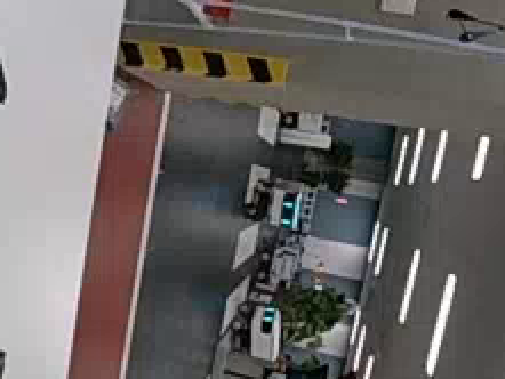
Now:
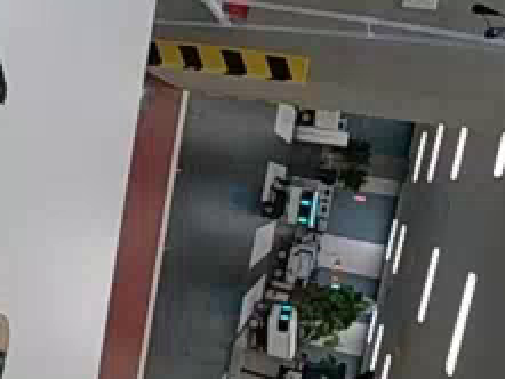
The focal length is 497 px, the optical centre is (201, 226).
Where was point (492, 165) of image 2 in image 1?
[471, 168]
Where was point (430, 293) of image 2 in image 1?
[411, 294]
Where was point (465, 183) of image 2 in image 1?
[444, 186]
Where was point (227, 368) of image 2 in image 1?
[210, 370]
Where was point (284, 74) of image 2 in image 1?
[265, 76]
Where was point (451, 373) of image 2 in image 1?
[431, 373]
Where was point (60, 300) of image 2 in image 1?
[25, 301]
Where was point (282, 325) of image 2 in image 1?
[265, 327]
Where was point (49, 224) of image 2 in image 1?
[11, 224]
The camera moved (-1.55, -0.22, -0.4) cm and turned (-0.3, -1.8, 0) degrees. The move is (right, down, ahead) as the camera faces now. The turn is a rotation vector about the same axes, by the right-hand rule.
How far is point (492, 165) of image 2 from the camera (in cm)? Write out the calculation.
In image 1: (471, 168)
Lens distortion: small
Corrected for the turn = (471, 168) rotated by (0.3, 1.8, 0) degrees = (492, 164)
Disparity in y = 164 - 165 = -1 px, too small to triangulate
Depth by eye ≈ 602.6 cm
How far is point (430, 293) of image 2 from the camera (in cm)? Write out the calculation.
In image 1: (411, 294)
Lens distortion: small
Corrected for the turn = (411, 294) rotated by (0.3, 1.8, 0) degrees = (429, 292)
Disparity in x = 429 - 430 = -1 px, too small to triangulate
Depth by eye ≈ 773.8 cm
